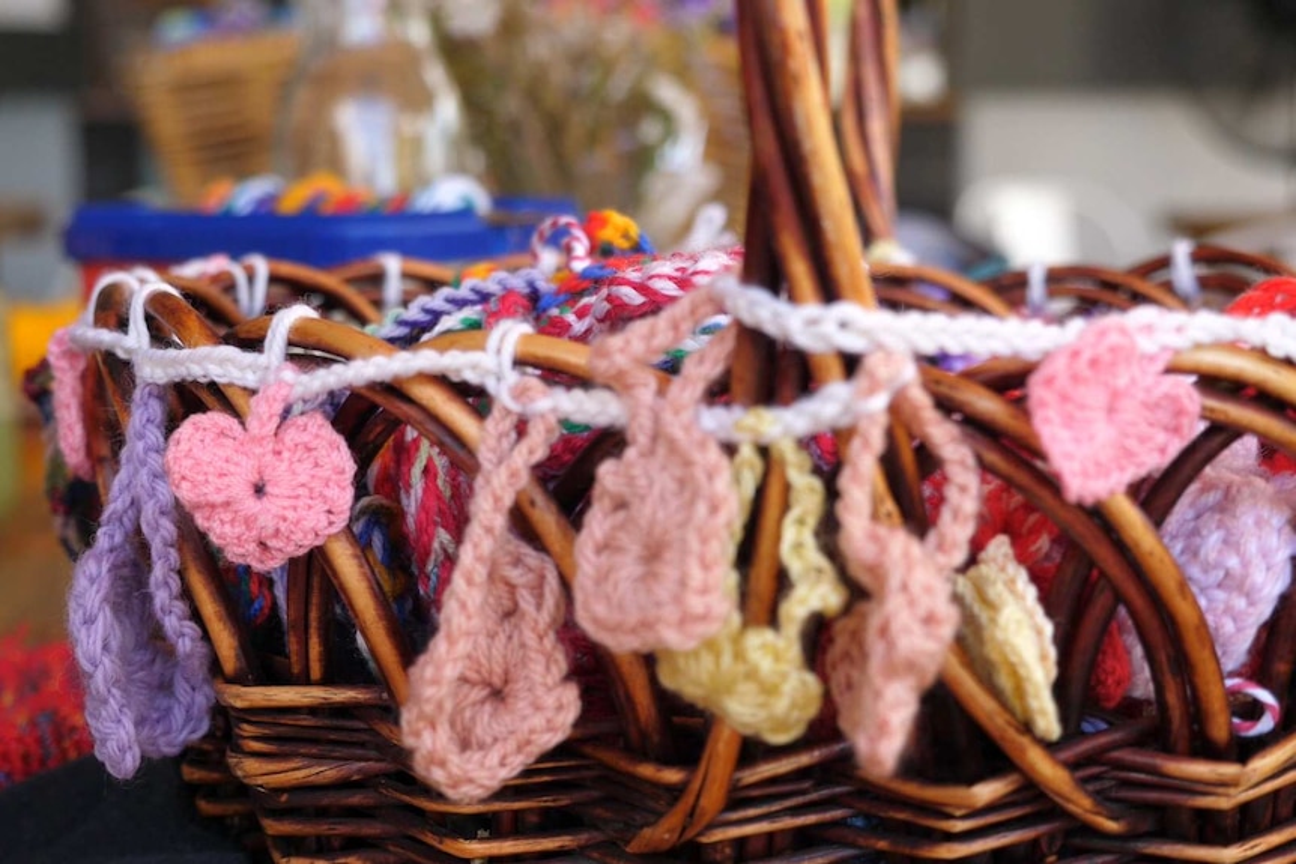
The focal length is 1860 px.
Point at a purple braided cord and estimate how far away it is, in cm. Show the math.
Position in the image: (131, 610)
Edge pixels: (137, 388), (137, 770)
Apparent size = 770 − 388 = 382 px
Physical size ≈ 11.0 cm
Distance = focal length × physical size / apparent size = 1860 × 11.0 / 382 = 53.6 cm
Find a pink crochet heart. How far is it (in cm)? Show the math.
Position in the image: (262, 480)
Edge pixels: (167, 453), (351, 504)
Apparent size = √((351 − 167)² + (504 − 453)²) = 191 px
Physical size ≈ 5.1 cm
Distance = focal length × physical size / apparent size = 1860 × 5.1 / 191 = 49.7 cm
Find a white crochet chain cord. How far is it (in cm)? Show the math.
Position in the image: (460, 371)
Edge pixels: (69, 335), (881, 407)
Apparent size = √((881 − 69)² + (407 − 335)²) = 815 px
Physical size ≈ 20.9 cm
Distance = focal length × physical size / apparent size = 1860 × 20.9 / 815 = 47.7 cm
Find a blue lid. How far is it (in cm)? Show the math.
Position in the image: (307, 235)
Edge pixels: (63, 239), (573, 212)
Apparent size = √((573 − 63)² + (239 − 212)²) = 511 px
Physical size ≈ 25.8 cm
Distance = focal length × physical size / apparent size = 1860 × 25.8 / 511 = 93.9 cm
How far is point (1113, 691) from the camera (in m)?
0.496
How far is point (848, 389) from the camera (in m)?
0.433
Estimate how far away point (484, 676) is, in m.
0.483
